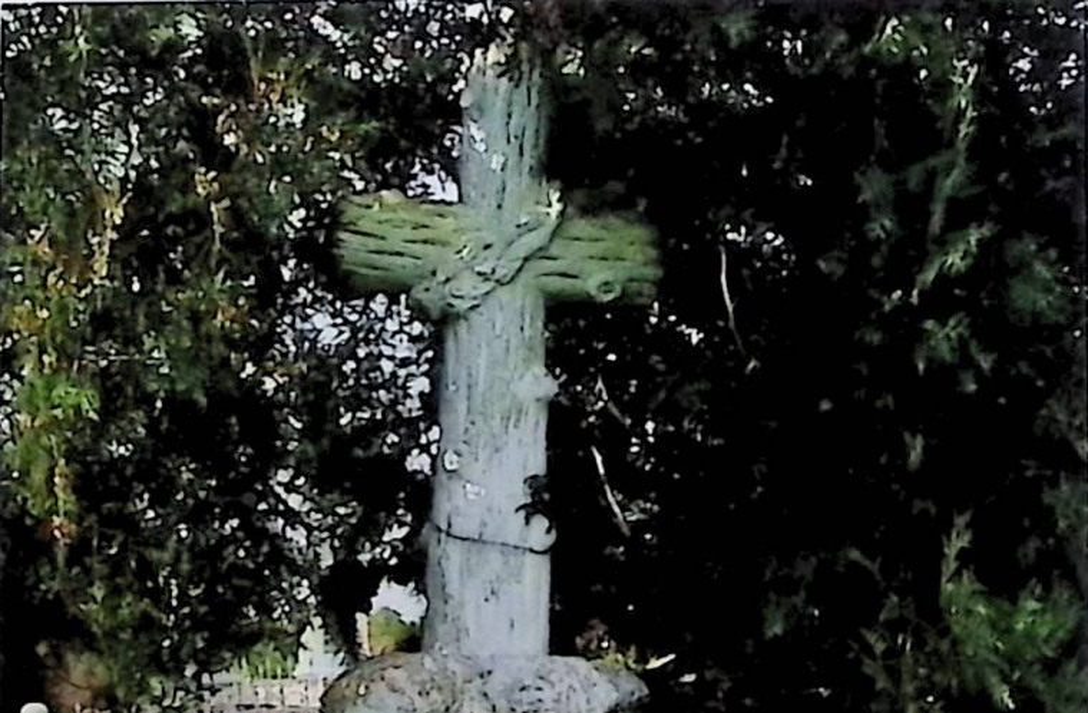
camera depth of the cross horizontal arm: 4.41 meters
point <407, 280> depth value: 4.42 meters
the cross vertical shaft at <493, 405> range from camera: 4.39 meters
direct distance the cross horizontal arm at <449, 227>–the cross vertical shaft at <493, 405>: 0.34 meters
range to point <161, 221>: 4.46 meters
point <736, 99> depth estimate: 4.37 meters
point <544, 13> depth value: 4.36 meters
